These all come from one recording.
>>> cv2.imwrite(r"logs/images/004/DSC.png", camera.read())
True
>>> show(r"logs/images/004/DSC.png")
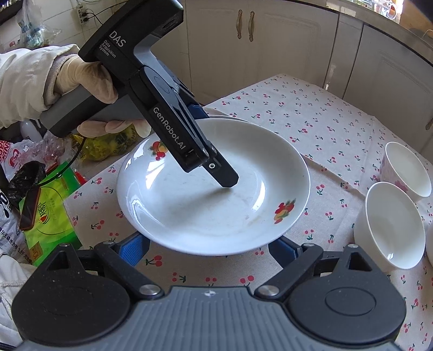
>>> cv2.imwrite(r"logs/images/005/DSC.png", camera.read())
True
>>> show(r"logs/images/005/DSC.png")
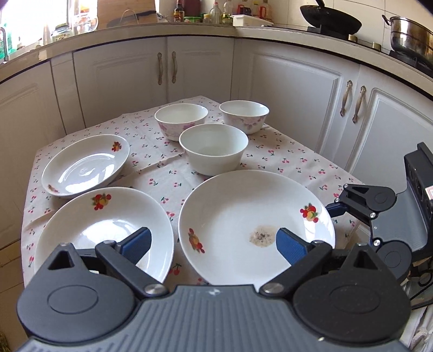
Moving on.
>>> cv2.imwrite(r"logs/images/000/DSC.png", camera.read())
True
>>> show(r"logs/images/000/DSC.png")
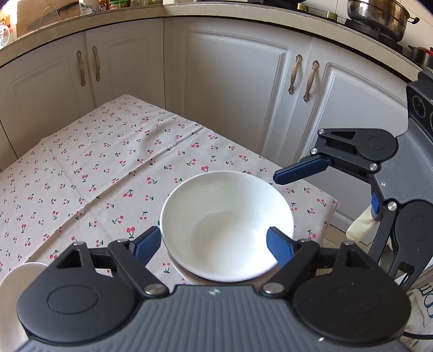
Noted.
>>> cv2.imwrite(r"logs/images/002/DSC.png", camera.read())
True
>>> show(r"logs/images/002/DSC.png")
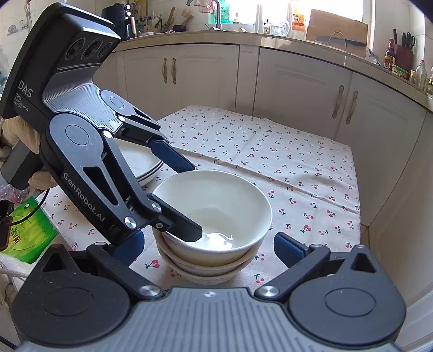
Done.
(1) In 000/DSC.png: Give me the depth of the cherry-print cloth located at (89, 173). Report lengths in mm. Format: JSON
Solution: {"estimate_mm": 306}
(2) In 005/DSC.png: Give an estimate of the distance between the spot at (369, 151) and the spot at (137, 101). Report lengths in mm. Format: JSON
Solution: {"estimate_mm": 926}
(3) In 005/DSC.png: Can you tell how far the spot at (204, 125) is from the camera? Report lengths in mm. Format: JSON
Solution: {"estimate_mm": 351}
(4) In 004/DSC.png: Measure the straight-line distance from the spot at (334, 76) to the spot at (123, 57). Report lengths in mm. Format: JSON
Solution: {"estimate_mm": 729}
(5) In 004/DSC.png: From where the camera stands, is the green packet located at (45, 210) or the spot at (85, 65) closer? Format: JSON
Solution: {"estimate": "spot at (85, 65)"}
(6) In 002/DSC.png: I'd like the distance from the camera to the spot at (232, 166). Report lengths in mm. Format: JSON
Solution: {"estimate_mm": 385}
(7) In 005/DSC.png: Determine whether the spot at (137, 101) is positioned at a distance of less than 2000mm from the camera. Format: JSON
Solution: {"estimate": true}
